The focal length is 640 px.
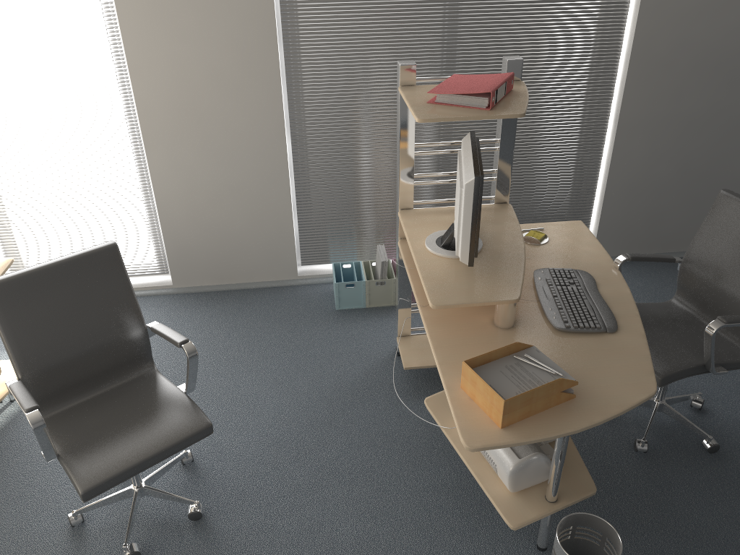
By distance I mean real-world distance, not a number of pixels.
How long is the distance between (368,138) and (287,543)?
2.31 m

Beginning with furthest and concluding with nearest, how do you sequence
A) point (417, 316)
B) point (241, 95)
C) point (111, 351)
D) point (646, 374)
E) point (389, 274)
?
point (389, 274)
point (417, 316)
point (241, 95)
point (111, 351)
point (646, 374)

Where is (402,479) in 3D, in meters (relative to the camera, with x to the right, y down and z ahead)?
(0.14, 0.88, 2.79)

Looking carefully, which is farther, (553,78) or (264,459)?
(553,78)

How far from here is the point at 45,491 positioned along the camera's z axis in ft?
9.08

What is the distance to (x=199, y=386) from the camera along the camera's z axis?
334 cm

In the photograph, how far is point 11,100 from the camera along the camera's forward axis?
350 cm

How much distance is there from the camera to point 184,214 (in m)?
3.87

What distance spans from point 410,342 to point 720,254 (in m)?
1.52

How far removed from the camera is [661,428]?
9.92ft

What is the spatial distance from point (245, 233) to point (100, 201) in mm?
874

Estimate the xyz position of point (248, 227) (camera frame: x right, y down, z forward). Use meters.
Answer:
(-0.75, -0.31, 3.96)

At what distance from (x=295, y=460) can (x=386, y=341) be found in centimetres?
99

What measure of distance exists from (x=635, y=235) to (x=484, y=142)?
188 cm

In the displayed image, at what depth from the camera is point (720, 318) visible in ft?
7.97

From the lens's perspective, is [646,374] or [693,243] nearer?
[646,374]

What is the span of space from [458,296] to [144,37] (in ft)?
7.28

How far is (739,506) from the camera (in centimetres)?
264

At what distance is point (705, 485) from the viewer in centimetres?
273

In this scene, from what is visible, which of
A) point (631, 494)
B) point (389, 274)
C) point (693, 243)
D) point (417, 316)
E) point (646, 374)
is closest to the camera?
point (646, 374)

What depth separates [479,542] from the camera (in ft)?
8.25

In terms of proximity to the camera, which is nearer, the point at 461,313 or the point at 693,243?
the point at 461,313

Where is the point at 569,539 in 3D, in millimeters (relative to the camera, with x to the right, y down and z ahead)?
(702, 921, 2253)
